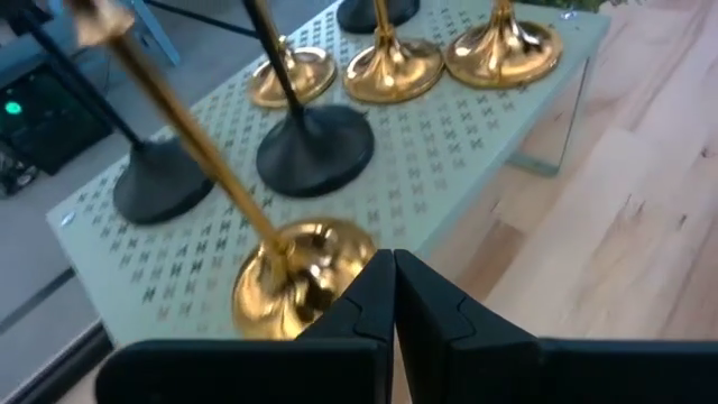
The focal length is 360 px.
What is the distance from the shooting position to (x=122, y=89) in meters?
2.58

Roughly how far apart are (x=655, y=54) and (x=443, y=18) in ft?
0.99

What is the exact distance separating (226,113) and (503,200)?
0.25 metres

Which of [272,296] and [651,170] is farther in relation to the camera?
[651,170]

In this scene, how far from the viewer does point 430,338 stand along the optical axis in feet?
0.22

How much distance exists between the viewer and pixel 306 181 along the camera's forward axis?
19.5cm

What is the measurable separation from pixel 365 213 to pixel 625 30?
480 mm

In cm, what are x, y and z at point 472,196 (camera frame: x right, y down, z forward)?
(5.6, -0.5, 18.3)

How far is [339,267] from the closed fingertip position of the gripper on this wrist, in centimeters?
5.1

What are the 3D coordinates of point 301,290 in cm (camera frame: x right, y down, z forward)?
(-2.5, 3.5, 15.1)

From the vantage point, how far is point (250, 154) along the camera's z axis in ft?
0.78

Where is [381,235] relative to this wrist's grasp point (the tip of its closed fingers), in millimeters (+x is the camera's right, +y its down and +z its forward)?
(0, -5, 65)

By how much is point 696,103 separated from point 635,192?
0.14 metres

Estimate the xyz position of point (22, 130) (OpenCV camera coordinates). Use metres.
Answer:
(-2.023, -0.450, 2.151)

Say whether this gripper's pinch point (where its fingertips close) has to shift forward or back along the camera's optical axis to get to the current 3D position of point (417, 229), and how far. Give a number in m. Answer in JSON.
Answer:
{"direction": "forward", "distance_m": 0.061}

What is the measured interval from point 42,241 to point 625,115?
2.32m

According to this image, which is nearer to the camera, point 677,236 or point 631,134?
point 677,236

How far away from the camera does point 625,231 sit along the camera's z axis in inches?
11.44

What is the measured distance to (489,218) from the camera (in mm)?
327

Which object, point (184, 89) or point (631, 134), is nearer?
point (631, 134)

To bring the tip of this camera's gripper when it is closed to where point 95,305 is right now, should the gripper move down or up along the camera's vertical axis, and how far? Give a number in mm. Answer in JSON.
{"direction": "down", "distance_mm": 32}

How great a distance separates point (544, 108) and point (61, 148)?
2953 mm

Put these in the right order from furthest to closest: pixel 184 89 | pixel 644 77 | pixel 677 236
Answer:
pixel 184 89
pixel 644 77
pixel 677 236

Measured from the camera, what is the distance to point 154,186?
8.46 inches

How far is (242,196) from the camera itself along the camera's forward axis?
12.2 centimetres

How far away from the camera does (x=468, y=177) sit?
182 millimetres

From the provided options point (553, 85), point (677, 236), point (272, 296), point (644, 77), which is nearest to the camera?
point (272, 296)
